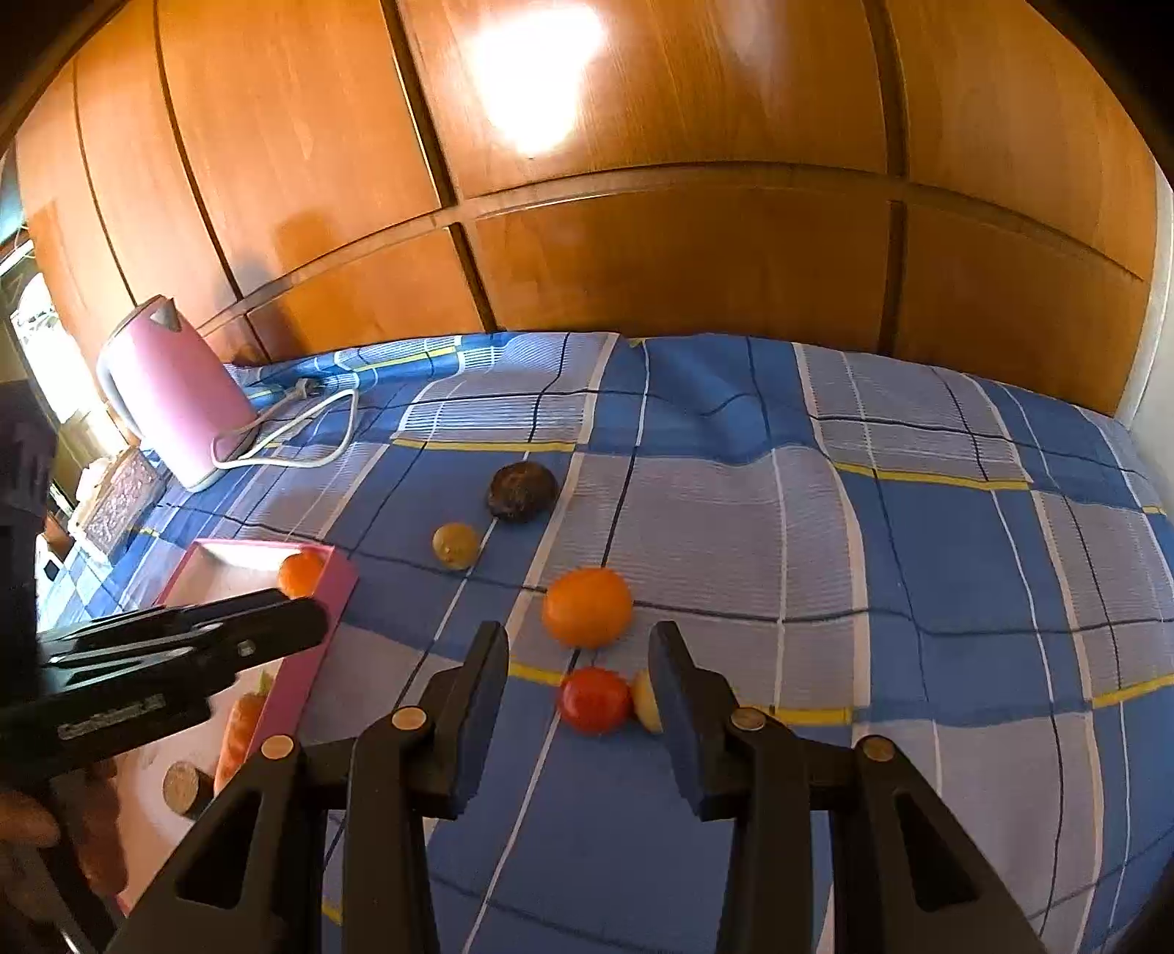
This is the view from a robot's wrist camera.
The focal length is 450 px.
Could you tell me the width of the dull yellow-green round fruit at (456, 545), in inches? roughly 1.2 inches
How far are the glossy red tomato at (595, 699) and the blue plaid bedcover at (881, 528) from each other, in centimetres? roughly 18.1 centimetres
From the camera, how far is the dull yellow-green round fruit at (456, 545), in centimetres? roughly 24.9 centimetres
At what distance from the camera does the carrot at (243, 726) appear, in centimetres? roughly 16.6 centimetres
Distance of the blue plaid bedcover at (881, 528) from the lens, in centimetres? roughly 21.2 centimetres
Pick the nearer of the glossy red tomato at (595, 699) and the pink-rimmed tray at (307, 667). the glossy red tomato
